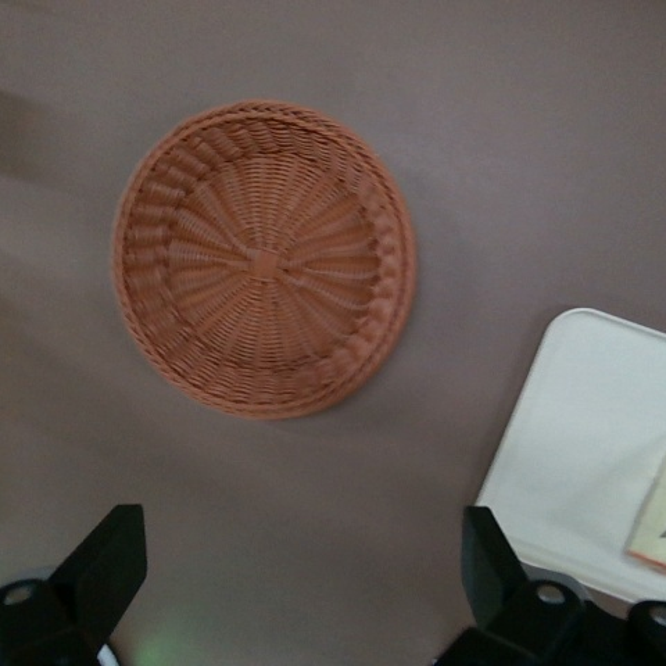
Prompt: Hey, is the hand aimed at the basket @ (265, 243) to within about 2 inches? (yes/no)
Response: No

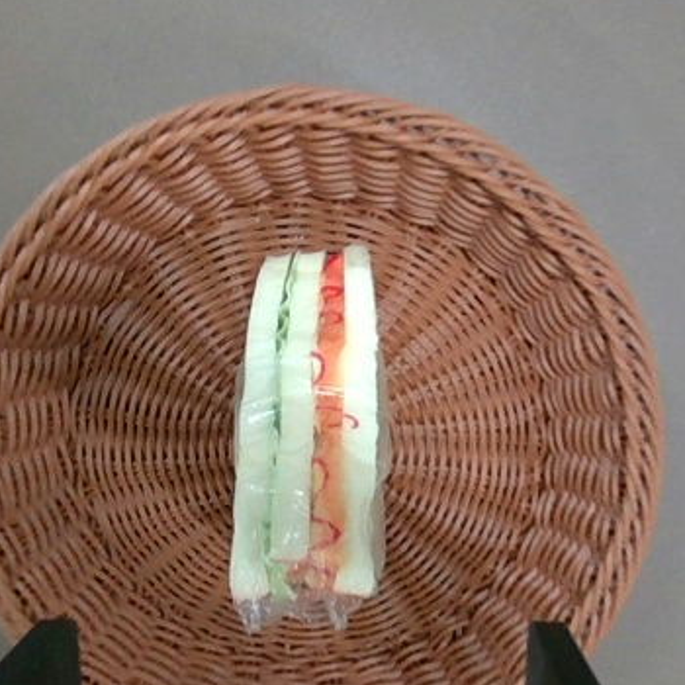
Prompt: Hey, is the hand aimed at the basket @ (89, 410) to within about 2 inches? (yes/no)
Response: No

